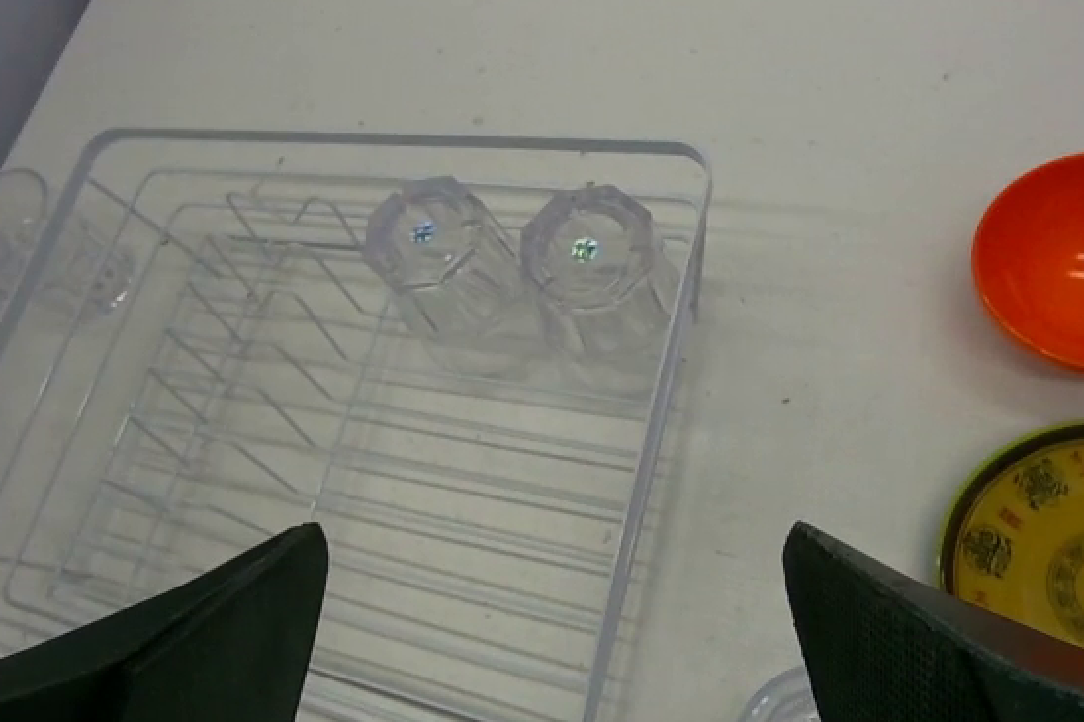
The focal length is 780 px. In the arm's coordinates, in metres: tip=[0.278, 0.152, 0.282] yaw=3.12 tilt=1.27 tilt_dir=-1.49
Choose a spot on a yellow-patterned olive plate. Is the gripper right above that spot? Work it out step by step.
Yellow-patterned olive plate: at (1057, 541)
Spot straight below the gripper: (710, 656)
Offset right in the picture ≈ 0.161 m
Offset up in the picture ≈ 0.044 m
Picture right, in the arm's axes = (cos(yaw), sin(yaw)) = (cos(3.12), sin(3.12)) = (-1.000, 0.022)
Picture up, in the arm's axes = (-sin(yaw), cos(yaw)) = (-0.022, -1.000)
Move = offset right · picture right + offset up · picture up = 0.161 · (-1.000, 0.022) + 0.044 · (-0.022, -1.000) = (-0.162, -0.040) m
Goal = tip + move = (0.278, 0.152) + (-0.162, -0.040) = (0.116, 0.112) m
Length of the move = √((-0.162)² + (-0.040)²) = 0.167 m
Lined up (within 0.02 m)? 0.167 ≥ 0.02, so no
